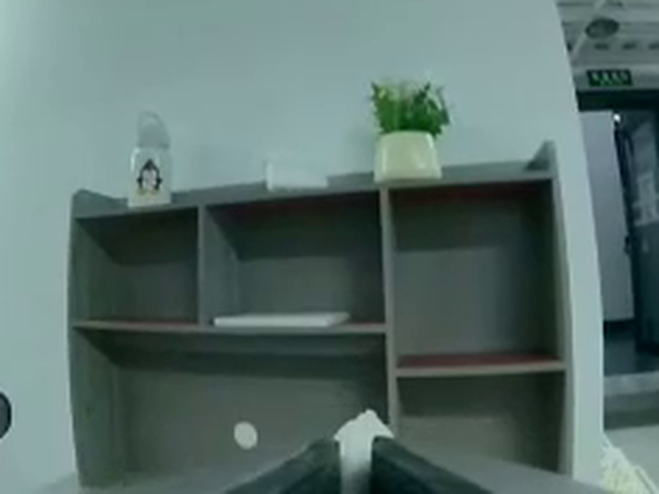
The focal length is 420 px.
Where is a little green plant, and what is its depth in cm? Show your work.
Position in the image: (406, 107)
Edge pixels: (371, 105), (446, 110)
Span in the image = sqrt((446 - 371)^2 + (110 - 105)^2) = 75 px
True span ≈ 11.6 cm
Distance = focal length * true span / span in the image = 420 * 11.6 / 75 = 65.0 cm
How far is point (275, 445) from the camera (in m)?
0.745
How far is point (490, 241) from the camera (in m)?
0.705
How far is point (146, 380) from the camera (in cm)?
81.5
